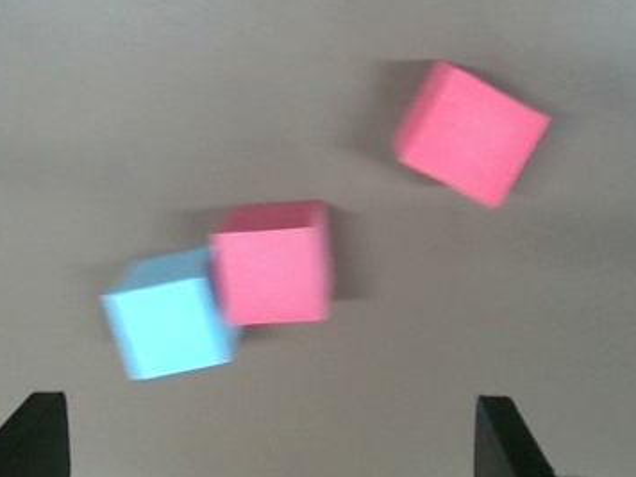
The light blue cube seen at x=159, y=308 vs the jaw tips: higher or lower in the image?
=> Higher
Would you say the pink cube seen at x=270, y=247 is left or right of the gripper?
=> Left
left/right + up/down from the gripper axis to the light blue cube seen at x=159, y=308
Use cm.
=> 8.6 cm to the left, 4.3 cm down
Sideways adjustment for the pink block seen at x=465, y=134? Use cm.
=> 9.5 cm to the right
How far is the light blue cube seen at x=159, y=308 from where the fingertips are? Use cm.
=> ~27.6 cm
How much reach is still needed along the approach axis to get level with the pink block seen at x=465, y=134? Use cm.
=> ~23.3 cm
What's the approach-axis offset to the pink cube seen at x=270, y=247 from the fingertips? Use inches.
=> ~9.9 in
